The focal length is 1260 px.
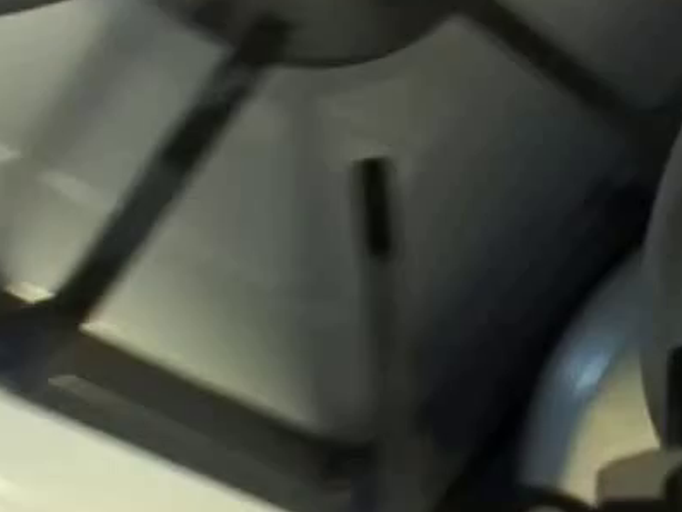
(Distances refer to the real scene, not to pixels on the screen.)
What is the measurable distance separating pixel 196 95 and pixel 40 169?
0.122ft

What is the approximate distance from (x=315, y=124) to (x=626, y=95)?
0.08 m

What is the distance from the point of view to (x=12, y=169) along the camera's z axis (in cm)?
28.5

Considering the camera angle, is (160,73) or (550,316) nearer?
(160,73)

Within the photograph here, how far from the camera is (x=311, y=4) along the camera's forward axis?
25.8 cm

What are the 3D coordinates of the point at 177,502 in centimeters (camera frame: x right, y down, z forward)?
(-3.9, 6.0, 31.3)

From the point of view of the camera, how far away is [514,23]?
29.0cm

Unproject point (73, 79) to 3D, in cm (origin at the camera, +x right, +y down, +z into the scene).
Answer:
(-5.6, -3.7, 27.9)

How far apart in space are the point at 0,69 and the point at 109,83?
0.02 m

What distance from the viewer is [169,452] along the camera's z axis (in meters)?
0.31

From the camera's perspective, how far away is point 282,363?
32.0cm

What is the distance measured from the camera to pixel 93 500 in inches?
12.15

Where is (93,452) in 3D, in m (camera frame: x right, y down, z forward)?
(-0.056, 0.046, 0.303)

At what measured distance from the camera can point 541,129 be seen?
0.30 metres

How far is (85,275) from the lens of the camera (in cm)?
27.8

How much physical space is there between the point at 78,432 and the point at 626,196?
5.62 inches

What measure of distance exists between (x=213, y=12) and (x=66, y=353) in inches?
3.38

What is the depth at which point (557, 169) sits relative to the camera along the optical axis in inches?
12.15

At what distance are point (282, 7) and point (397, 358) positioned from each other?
105 mm

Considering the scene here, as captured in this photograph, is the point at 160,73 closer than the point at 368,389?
Yes
